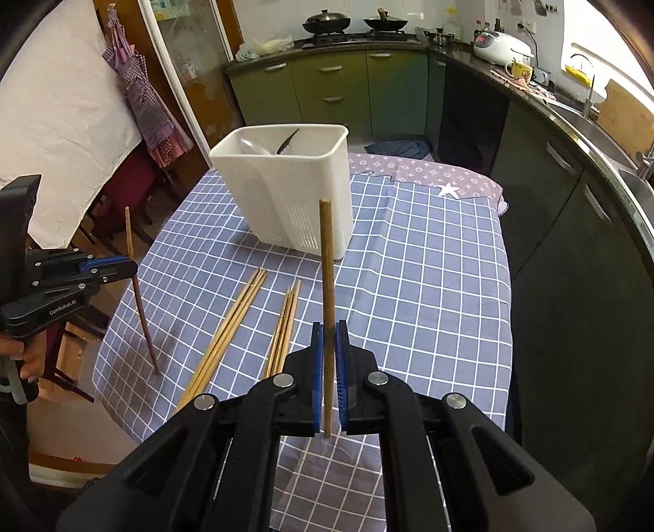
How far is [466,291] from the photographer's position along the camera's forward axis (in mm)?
273

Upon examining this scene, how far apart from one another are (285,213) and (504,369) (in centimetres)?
30.8

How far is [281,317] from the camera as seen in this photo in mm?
291

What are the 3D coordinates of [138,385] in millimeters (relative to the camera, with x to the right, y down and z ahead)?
(-268, 166, 261)

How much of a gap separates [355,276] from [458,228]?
17.0cm

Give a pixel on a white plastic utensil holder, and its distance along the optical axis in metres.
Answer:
(286, 184), 0.230 metres

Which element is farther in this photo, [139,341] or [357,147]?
[357,147]

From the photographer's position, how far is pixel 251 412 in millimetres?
64

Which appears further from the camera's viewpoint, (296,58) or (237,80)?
(237,80)

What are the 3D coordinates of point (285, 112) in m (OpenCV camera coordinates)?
(-0.265, -1.071, 1.462)

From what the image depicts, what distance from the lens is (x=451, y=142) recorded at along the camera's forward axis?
1.16 meters

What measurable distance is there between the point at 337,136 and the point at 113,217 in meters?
1.46

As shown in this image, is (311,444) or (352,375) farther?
(311,444)

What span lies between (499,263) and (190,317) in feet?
1.41

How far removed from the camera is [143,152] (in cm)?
105.3

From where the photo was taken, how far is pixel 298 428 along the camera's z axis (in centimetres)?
6.5

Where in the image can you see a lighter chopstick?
(325, 253)

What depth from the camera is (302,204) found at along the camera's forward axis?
249mm

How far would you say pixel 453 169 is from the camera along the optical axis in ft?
1.30
